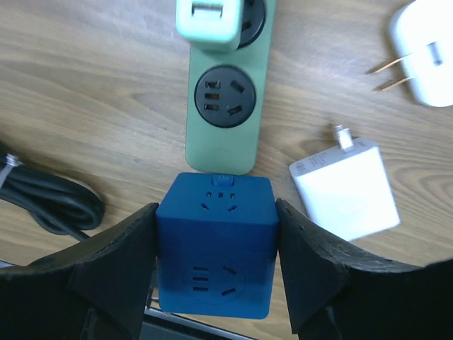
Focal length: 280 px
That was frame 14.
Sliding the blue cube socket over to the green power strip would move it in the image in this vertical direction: up.
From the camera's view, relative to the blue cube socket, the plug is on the right.
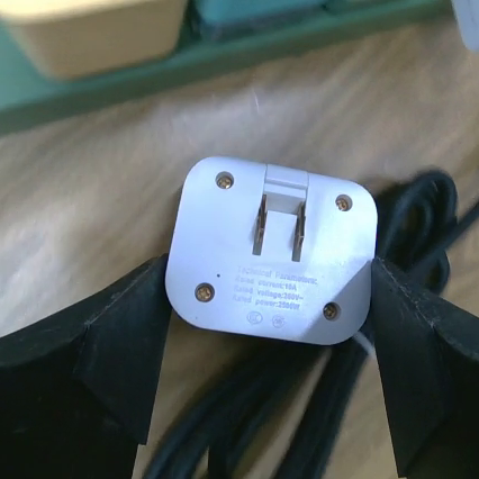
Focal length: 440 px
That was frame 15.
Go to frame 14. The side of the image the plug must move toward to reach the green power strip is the left.
